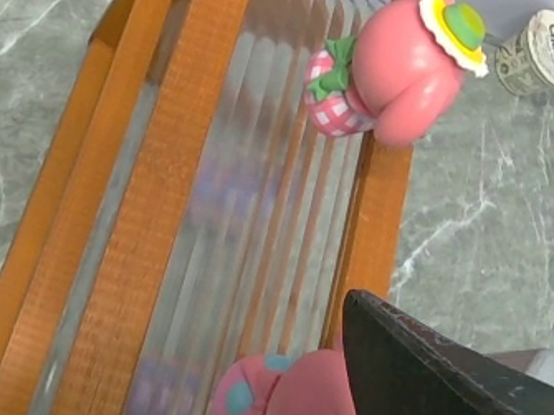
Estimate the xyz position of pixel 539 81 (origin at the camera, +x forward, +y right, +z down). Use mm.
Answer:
(767, 288, -139)

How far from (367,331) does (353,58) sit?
0.398 ft

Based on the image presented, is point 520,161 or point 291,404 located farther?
point 520,161

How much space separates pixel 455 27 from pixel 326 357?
11.0cm

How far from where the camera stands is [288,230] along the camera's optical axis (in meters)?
0.241

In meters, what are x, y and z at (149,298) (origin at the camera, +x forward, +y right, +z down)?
(0.194, -0.039, 0.028)

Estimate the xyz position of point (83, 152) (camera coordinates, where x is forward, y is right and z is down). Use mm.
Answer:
(331, -101, -29)

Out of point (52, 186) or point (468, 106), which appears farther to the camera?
point (468, 106)

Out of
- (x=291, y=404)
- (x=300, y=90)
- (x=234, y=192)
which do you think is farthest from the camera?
(x=300, y=90)

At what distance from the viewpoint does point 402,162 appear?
0.263 m

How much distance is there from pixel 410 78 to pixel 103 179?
177 mm

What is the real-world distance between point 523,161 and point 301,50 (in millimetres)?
593

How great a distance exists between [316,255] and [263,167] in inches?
1.47

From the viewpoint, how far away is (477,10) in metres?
0.768

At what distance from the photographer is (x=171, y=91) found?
21.4cm

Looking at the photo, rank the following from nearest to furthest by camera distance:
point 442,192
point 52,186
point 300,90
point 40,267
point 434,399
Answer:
point 434,399
point 300,90
point 40,267
point 52,186
point 442,192

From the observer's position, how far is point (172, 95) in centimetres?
21.4

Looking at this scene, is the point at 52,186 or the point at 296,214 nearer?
the point at 296,214

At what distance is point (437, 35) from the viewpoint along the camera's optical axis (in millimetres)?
208

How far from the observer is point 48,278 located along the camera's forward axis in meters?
0.304

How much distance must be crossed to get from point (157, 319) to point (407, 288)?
47.4cm

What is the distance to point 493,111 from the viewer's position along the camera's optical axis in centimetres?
77.7

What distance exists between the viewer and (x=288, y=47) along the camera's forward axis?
0.253 meters
